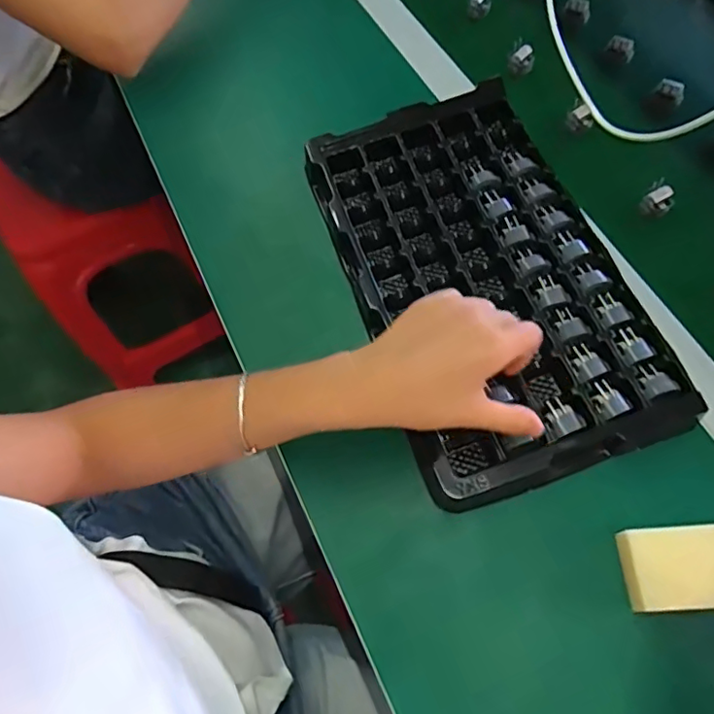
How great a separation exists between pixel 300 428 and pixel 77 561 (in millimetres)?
153

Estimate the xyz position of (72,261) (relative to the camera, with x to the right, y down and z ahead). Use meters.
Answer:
(-0.475, -0.159, 0.938)

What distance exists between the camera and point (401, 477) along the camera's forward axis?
43.2 centimetres

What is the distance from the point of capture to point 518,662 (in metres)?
0.385

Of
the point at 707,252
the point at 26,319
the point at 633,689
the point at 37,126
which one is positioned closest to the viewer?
the point at 633,689

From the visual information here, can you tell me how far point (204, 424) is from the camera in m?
0.385

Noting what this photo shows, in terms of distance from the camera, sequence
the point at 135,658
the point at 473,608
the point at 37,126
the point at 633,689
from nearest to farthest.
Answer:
the point at 135,658, the point at 633,689, the point at 473,608, the point at 37,126

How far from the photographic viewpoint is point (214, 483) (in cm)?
56.9

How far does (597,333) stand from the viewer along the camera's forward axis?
1.439 ft

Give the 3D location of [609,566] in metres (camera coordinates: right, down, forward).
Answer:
(0.177, 0.147, 0.396)

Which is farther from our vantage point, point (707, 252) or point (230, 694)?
point (707, 252)

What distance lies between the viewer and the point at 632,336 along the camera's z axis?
17.26 inches

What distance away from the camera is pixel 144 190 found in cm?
85.4

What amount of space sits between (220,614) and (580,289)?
39.0 cm

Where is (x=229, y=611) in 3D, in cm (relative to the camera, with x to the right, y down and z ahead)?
(-10.4, 20.9, 46.3)

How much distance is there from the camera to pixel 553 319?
0.449 meters

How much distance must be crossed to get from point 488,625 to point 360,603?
0.300 feet

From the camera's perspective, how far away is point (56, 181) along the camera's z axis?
31.97 inches

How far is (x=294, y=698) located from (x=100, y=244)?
74.9cm

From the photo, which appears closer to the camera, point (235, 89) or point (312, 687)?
point (312, 687)

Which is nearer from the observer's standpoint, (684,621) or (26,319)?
(684,621)

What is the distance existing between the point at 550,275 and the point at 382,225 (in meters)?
0.159

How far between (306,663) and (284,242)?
15.94 inches
